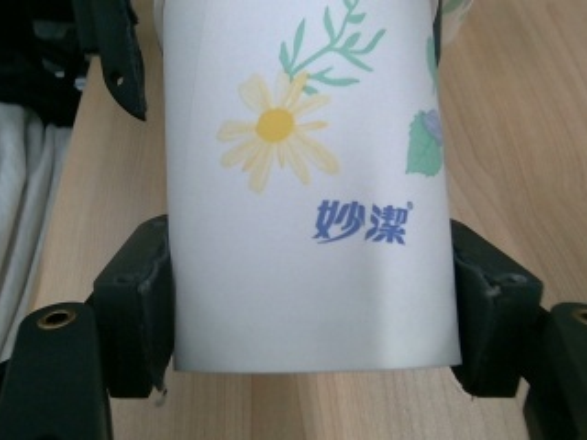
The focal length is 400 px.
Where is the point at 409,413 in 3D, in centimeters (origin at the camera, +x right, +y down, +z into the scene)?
(4.9, 8.3, 17.4)

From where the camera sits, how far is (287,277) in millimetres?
70

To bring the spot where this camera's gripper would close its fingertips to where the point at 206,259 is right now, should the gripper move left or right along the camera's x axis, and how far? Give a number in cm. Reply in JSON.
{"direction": "left", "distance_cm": 1.7}

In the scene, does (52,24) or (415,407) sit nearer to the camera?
(415,407)

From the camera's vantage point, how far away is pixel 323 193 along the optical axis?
0.232 feet

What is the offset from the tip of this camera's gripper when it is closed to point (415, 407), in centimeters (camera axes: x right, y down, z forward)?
(5.2, 7.4, 6.2)

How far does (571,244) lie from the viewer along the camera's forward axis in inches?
8.40

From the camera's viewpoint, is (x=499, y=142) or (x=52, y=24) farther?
(x=52, y=24)

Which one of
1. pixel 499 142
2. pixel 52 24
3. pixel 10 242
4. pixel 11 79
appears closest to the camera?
pixel 10 242

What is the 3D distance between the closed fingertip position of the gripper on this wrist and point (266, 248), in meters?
0.043

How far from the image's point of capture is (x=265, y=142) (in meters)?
0.071

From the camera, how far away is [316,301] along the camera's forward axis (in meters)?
0.070

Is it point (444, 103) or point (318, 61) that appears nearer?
point (318, 61)

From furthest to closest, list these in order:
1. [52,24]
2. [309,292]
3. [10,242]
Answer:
[52,24], [10,242], [309,292]

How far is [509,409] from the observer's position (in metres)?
0.175

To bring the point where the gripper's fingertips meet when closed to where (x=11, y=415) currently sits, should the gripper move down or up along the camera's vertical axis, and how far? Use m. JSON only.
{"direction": "down", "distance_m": 0.018}

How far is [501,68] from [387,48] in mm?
249

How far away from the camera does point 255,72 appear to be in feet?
0.236

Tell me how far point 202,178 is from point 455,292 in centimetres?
5.4

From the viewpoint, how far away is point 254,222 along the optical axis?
71 mm

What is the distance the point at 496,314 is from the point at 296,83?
54 mm

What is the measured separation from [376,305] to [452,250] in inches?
0.89

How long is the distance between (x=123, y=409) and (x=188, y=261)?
0.136 m

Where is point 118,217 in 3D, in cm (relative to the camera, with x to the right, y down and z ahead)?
(-10.0, -0.2, 22.2)

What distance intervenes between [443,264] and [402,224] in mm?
13

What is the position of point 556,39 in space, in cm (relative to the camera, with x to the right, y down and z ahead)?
(18.5, -12.8, 29.4)

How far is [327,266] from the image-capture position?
0.230ft
